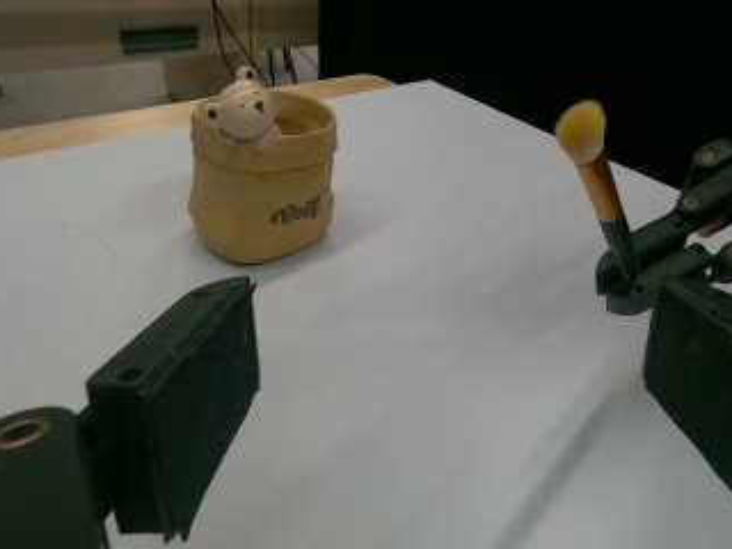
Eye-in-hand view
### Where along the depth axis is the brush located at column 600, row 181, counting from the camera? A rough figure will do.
5 in

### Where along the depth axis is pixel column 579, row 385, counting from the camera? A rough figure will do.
10 in

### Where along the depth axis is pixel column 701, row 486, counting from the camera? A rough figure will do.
8 in

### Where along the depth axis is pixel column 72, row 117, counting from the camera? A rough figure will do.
69 in

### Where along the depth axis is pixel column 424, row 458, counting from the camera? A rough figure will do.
8 in

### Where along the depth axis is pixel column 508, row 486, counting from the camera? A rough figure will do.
8 in

